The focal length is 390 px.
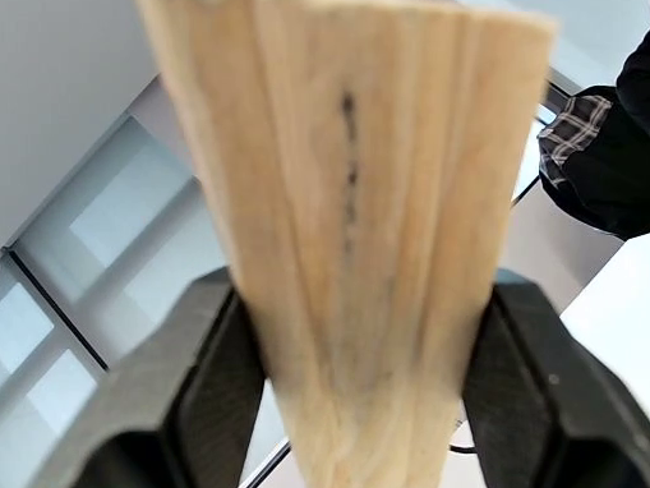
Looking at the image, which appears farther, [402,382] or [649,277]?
[649,277]

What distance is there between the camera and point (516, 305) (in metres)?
0.065

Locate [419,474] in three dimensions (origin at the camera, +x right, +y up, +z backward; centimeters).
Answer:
(2.4, -6.0, -9.7)

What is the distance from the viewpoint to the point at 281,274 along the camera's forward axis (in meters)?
0.066

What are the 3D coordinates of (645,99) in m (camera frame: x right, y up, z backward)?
(0.763, 0.346, -0.887)

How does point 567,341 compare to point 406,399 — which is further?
point 406,399

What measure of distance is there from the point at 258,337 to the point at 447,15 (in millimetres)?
61

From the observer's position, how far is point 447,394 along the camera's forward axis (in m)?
0.081

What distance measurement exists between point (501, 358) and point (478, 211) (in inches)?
0.98

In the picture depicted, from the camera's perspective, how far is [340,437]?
8.7 cm

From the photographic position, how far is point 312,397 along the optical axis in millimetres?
81

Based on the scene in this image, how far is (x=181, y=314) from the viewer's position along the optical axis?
0.067 metres

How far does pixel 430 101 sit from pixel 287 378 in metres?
0.058

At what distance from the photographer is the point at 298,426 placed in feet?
0.291

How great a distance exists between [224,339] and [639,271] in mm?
800

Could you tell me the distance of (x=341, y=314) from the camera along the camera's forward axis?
0.068 m

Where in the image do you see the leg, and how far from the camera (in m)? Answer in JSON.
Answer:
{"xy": [345, 249], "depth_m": 0.062}

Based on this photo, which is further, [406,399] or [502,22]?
[406,399]
